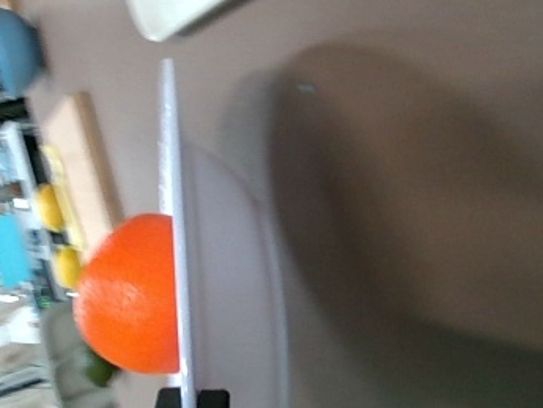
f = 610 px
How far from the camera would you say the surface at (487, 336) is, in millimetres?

Roughly 189mm from the viewpoint.

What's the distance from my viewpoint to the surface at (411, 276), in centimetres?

Its depth is about 21.4cm.

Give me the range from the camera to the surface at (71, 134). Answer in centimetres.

About 72.7cm.

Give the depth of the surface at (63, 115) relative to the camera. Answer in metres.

Close to 0.742m.

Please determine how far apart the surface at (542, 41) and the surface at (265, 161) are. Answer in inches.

Roughly 6.2in.

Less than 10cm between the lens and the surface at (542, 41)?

Nope

